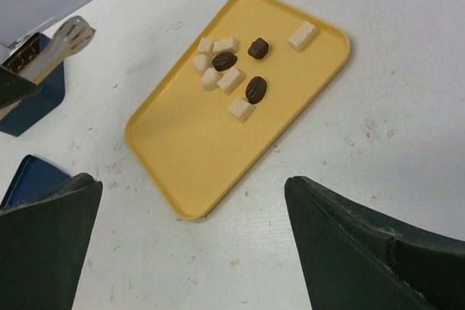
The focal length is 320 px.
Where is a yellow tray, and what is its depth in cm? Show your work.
Location: (196, 147)
Opposite edges: (154, 180), (304, 12)
Span in the image = √((304 - 154)² + (180 - 12)²) = 225 px
Physical span ≈ 30.8 cm
Distance from the camera = focal length · physical span / span in the image = 320 · 30.8 / 225 = 43.8 cm
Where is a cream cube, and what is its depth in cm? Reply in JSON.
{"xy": [305, 33], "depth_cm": 40.1}
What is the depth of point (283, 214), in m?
0.359
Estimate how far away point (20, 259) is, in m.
0.084
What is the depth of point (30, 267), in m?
0.089
